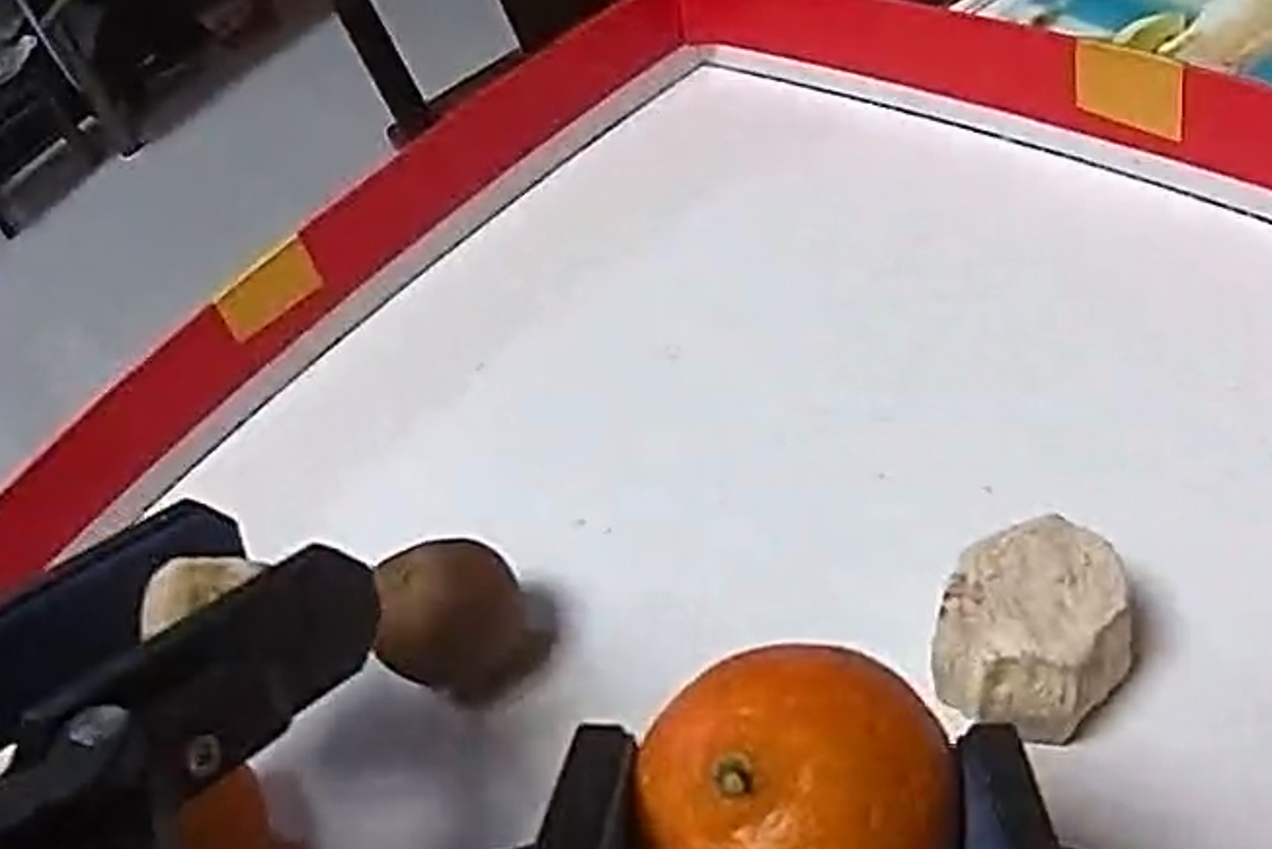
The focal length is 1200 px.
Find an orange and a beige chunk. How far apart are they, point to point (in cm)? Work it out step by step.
Orange: at (795, 783), depth ~ 10.0 cm
Beige chunk: at (1033, 643), depth ~ 14.4 cm
Gap across the image ~ 3.0 cm
Depth gap = 14.4 - 10.0 = 4.4 cm
Distance = sqrt(gap across the image**2 + depth gap**2) = sqrt(3.0**2 + 4.4**2) = 5.3 cm
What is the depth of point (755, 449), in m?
0.203
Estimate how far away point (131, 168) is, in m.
2.988
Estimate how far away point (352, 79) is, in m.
2.751
